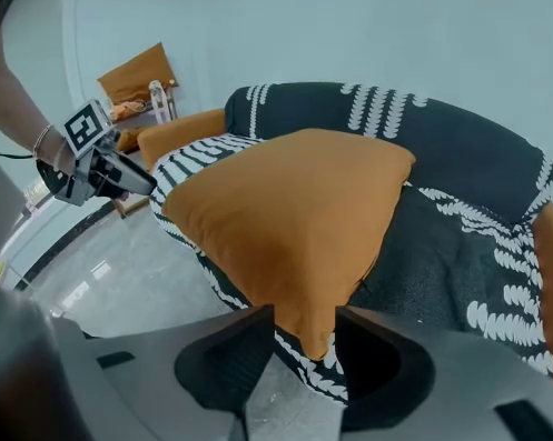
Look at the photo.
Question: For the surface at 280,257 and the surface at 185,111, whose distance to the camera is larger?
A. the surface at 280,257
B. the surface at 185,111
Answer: B

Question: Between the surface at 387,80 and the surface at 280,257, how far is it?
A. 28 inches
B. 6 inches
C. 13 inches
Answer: A

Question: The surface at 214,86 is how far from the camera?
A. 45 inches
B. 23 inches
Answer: A

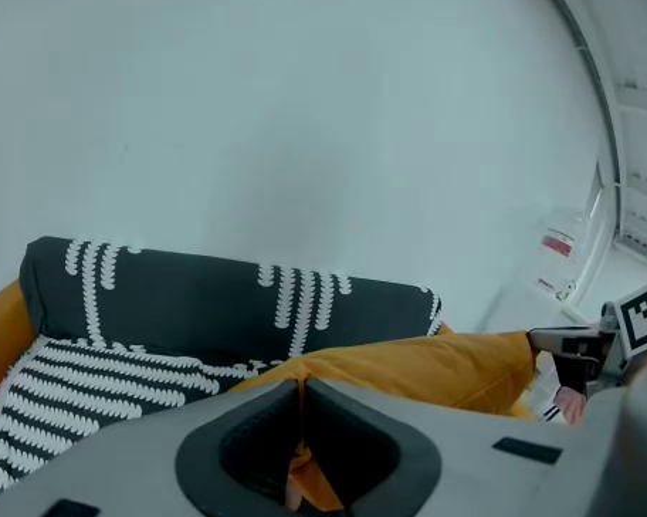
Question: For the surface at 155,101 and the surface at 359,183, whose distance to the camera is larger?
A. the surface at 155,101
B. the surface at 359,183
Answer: B

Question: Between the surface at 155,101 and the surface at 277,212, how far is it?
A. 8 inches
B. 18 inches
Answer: B

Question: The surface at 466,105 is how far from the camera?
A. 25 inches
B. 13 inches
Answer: A

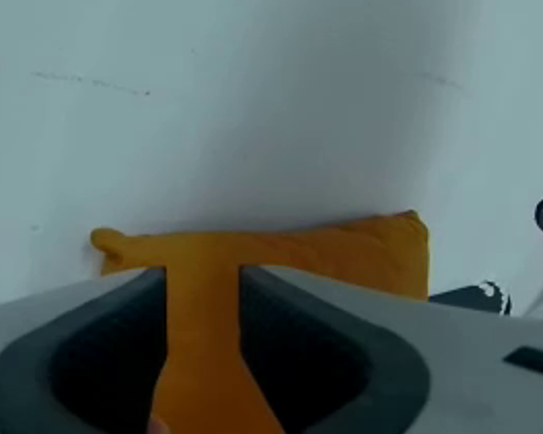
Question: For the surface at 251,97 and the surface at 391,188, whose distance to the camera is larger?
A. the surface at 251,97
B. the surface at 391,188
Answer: B

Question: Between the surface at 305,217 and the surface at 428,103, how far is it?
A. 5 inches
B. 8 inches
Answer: B

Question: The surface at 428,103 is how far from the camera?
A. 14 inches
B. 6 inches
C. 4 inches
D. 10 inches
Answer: A

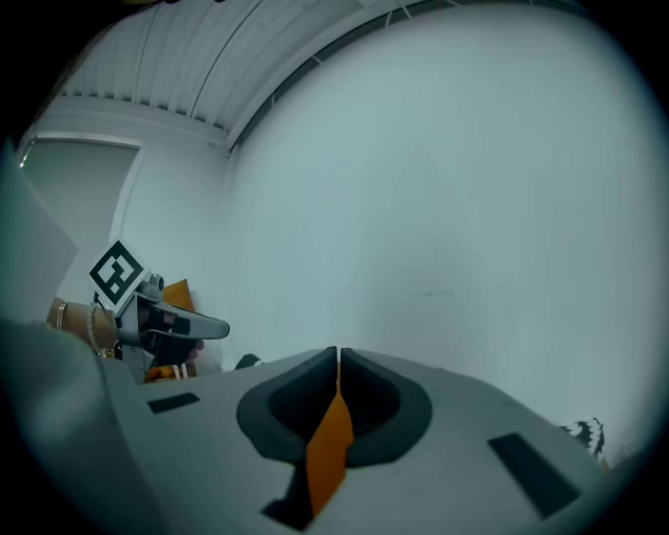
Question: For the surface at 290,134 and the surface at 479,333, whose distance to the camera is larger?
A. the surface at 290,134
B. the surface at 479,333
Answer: A

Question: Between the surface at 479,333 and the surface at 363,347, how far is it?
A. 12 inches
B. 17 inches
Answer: A

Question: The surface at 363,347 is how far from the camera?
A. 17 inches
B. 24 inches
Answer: A

